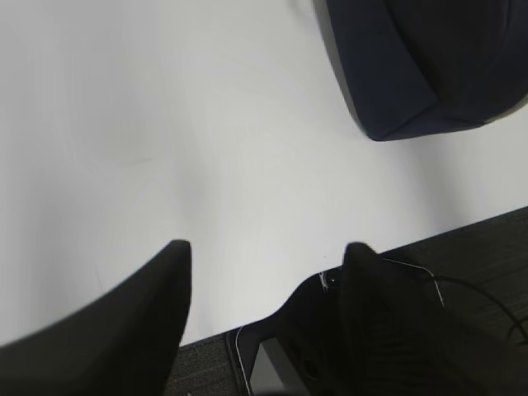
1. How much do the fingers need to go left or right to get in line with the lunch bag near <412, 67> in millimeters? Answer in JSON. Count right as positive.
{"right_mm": 117}
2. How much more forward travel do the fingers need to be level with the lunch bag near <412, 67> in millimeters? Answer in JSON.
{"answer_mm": 246}
